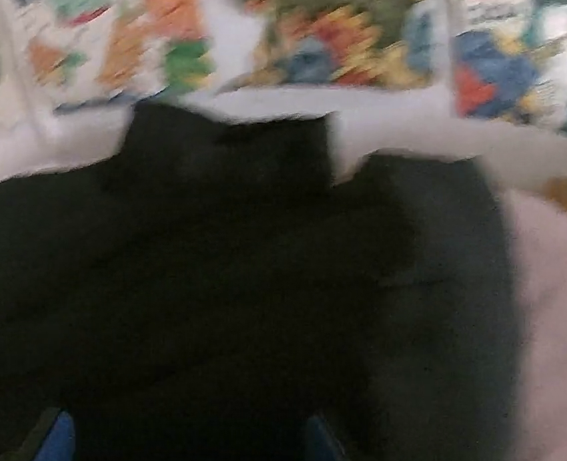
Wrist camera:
camera distance the spot at (x=284, y=57) minus the spot at (x=155, y=147) ... 0.062 m.
the spot at (x=312, y=96) camera range ... 0.492 m.
the spot at (x=445, y=26) z-depth ... 0.410 m.
camera range to the spot at (x=427, y=104) ... 0.464 m.
